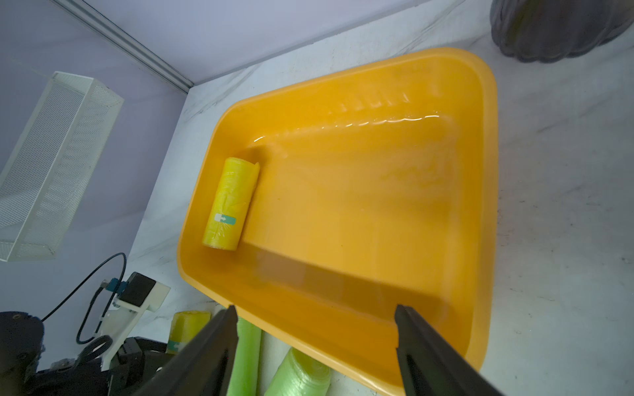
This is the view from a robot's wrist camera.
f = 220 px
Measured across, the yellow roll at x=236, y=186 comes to 5.1 centimetres.
